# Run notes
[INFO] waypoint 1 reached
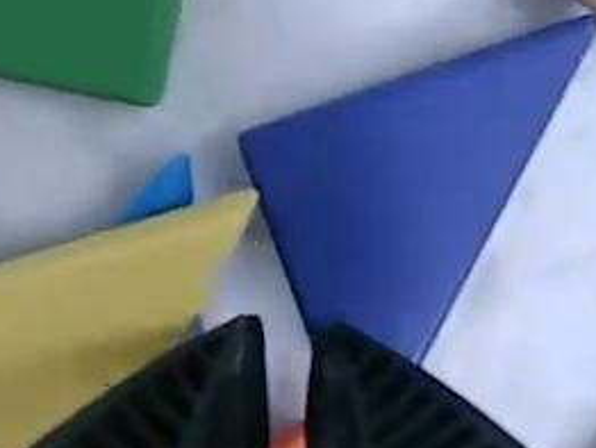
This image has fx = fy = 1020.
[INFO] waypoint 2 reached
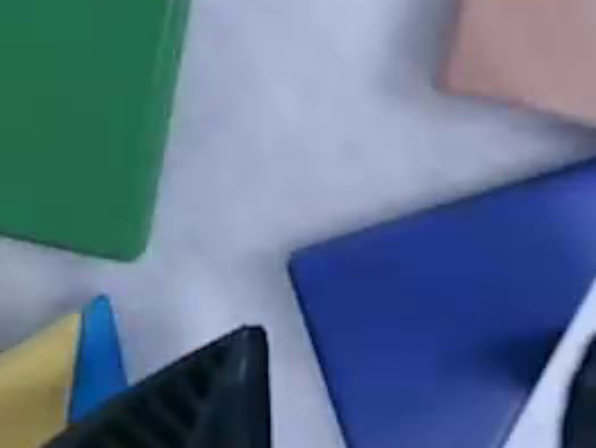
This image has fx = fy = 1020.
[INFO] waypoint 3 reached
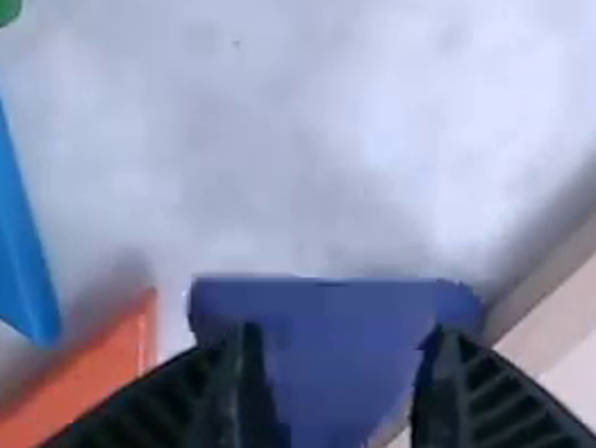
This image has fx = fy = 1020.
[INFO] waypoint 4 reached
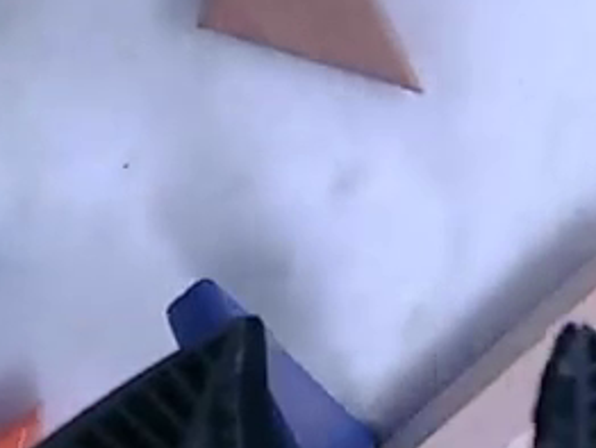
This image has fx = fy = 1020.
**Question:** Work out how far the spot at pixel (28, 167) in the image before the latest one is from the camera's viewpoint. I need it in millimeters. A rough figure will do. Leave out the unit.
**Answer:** 155

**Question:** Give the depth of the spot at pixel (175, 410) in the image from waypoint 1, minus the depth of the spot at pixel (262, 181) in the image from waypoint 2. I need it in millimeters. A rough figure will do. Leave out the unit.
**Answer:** -20

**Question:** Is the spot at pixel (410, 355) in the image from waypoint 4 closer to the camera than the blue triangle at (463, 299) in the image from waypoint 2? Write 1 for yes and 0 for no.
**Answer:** 0

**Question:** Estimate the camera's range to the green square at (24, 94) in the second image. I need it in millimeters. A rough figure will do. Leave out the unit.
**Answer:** 123

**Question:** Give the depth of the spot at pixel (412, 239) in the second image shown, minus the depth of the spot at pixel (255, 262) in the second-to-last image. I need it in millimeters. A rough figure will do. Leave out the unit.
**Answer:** -34

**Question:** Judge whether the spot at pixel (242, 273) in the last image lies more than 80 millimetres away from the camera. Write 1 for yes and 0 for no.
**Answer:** 1

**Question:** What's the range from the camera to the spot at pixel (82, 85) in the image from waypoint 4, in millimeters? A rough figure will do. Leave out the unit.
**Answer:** 152

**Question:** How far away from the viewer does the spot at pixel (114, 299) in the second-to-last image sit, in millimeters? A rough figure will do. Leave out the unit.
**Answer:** 165

